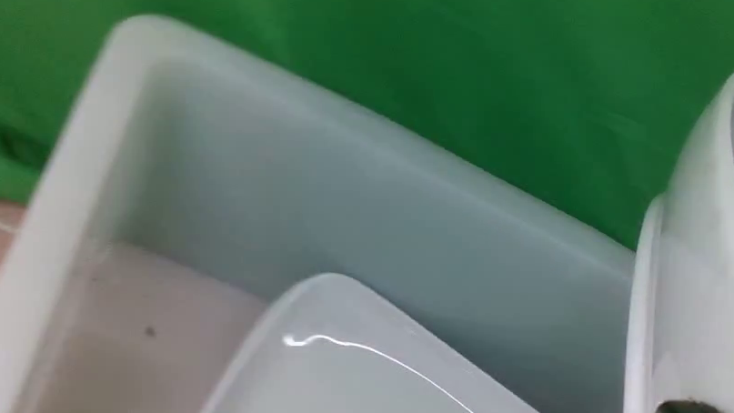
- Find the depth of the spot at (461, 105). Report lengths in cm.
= 41.2
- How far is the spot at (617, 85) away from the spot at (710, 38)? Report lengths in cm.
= 4.7
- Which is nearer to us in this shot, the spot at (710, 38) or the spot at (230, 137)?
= spot at (710, 38)
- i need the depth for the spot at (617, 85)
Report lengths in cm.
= 38.5
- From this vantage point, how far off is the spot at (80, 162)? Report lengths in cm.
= 31.6
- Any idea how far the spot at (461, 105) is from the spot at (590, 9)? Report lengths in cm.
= 8.2
